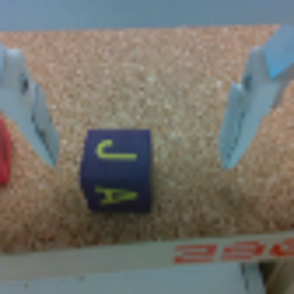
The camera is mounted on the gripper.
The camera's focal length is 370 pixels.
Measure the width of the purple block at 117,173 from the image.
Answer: 1.3 inches
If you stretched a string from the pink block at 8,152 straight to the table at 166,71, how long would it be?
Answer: 5.0 inches
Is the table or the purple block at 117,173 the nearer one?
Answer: The purple block
